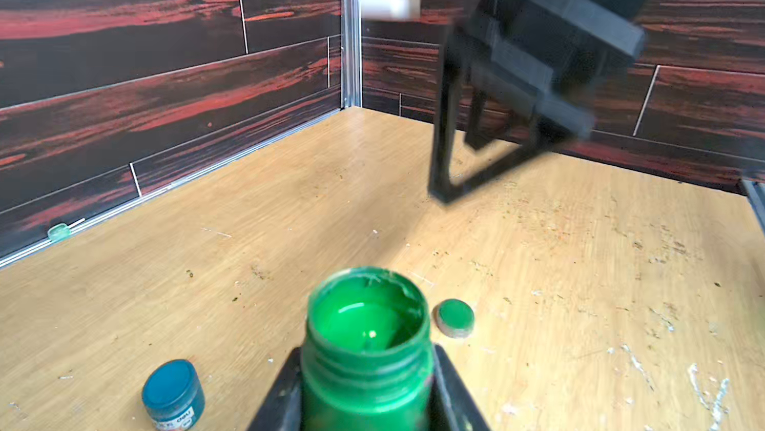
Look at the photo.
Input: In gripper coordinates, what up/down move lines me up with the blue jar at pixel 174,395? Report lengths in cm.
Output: 14.1 cm down
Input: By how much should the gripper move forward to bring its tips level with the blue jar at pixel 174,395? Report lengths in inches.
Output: 3.0 in
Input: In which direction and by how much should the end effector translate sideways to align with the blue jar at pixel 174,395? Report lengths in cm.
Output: 12.3 cm to the left
